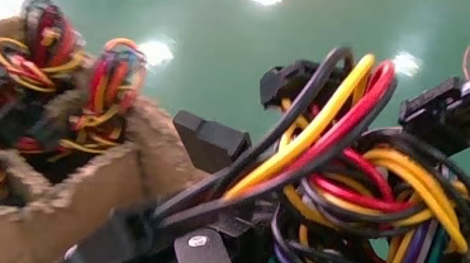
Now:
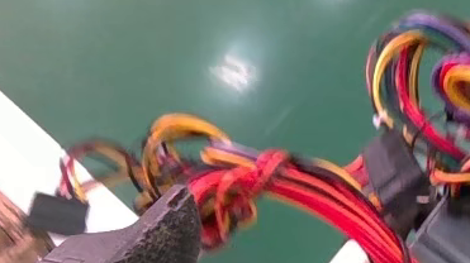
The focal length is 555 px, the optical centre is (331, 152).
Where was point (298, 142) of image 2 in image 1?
hidden
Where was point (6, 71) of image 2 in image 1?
hidden
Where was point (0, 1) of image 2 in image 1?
hidden
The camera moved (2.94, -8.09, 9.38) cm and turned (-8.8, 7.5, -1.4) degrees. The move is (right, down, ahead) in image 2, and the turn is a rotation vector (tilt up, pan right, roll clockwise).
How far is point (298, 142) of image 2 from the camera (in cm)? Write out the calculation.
Match in image 1: hidden, so can't triangulate
Depth ≈ 147.5 cm
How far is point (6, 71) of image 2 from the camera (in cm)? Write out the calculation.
Match in image 1: hidden, so can't triangulate
Depth ≈ 138.5 cm
